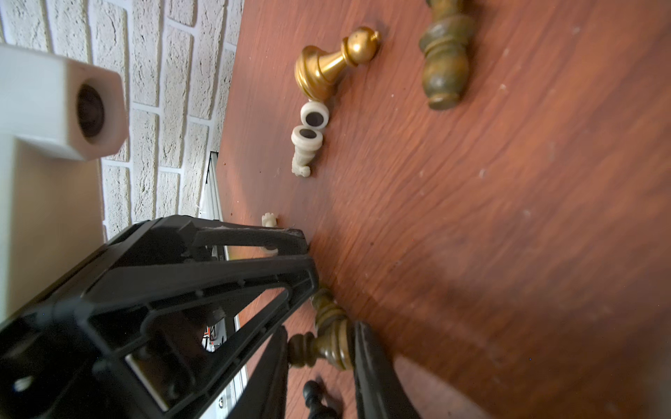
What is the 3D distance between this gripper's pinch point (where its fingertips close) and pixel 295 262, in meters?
0.033

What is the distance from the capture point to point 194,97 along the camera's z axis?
0.473 m

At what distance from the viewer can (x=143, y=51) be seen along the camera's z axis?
1.339 feet

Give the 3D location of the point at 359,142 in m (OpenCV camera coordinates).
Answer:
(0.015, -0.027, 0.105)

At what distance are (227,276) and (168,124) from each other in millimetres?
516

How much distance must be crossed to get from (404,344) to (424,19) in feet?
0.338

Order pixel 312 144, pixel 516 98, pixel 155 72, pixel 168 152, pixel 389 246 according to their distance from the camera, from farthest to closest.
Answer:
pixel 168 152
pixel 155 72
pixel 312 144
pixel 389 246
pixel 516 98

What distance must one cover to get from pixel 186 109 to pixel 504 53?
1.828ft

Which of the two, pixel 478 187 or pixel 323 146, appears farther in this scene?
pixel 323 146

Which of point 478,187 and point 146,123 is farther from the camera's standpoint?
point 146,123

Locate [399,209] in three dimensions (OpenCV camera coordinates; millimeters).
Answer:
(26, 1, 82)

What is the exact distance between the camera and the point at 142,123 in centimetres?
46.7

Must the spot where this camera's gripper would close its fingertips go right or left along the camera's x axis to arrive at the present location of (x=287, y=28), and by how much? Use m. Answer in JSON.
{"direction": "left", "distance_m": 0.034}

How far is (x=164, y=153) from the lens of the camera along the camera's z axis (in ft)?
1.683

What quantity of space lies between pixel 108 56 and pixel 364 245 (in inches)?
21.67

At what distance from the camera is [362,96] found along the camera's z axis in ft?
0.344

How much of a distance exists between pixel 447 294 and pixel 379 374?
0.028 m

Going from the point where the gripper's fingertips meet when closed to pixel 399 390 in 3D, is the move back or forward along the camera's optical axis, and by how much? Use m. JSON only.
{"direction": "back", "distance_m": 0.036}

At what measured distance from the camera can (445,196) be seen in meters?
0.068

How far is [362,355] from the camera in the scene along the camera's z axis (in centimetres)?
7.2

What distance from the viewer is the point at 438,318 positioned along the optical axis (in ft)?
0.226

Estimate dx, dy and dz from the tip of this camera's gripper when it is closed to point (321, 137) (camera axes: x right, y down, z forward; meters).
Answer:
(-0.003, -0.086, 0.031)

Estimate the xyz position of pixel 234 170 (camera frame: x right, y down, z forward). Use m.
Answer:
(-0.142, -0.052, 0.364)

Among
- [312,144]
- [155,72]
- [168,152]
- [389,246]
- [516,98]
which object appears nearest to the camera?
[516,98]

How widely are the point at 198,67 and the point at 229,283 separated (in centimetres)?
48.9

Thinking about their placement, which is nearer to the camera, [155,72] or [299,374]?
[299,374]

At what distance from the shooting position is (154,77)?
43.4cm
